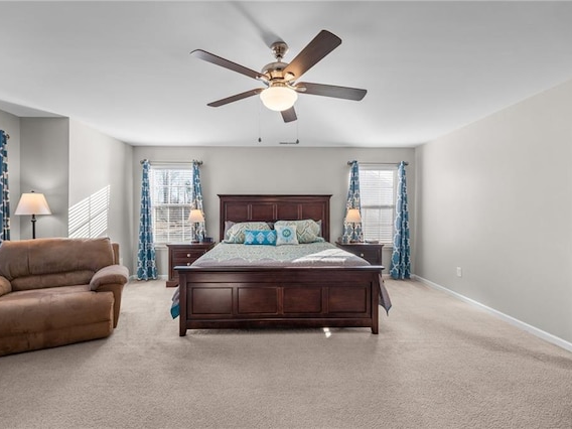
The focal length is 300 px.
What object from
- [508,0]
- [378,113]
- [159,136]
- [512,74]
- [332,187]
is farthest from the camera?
[332,187]

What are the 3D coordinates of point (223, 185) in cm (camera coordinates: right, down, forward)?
(-121, -55, 561)

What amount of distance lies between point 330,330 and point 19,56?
3.78 meters

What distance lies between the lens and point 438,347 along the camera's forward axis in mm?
2882

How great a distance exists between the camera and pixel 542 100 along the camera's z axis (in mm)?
3197

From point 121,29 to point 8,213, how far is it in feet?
10.1

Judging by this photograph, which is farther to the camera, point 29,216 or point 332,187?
point 332,187

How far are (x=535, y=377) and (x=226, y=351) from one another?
2536 millimetres

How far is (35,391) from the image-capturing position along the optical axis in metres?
2.08

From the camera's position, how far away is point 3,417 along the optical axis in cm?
181

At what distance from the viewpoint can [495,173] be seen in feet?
12.6

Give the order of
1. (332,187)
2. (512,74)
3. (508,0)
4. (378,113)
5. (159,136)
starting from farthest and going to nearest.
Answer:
1. (332,187)
2. (159,136)
3. (378,113)
4. (512,74)
5. (508,0)

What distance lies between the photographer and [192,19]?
6.29 ft

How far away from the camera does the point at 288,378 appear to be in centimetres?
231

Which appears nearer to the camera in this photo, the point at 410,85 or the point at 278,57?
the point at 278,57

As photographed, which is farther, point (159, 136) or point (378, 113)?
point (159, 136)

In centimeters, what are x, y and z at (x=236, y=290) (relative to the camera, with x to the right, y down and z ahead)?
(-54, 81, 315)

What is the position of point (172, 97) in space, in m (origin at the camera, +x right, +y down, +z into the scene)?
(-1.24, -1.28, 3.19)

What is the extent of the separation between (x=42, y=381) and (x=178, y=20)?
2805 mm

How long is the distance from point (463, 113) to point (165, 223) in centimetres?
514

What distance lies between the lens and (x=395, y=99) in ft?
10.9

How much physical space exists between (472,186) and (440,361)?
8.71 ft

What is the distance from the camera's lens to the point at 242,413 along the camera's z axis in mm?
1903
